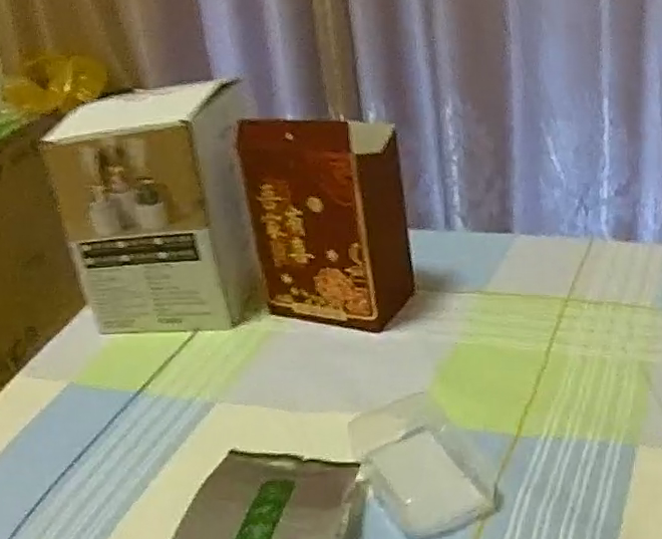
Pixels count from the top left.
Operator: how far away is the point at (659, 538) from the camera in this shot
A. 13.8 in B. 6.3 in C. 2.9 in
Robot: A
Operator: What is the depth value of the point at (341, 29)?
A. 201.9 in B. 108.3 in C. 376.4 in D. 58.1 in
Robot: D
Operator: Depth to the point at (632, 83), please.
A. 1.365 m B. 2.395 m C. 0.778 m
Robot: A
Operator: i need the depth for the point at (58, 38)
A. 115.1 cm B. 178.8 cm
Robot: B
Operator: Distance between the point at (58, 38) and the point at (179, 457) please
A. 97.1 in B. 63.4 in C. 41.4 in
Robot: B
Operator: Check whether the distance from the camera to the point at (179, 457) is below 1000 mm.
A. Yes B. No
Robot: A
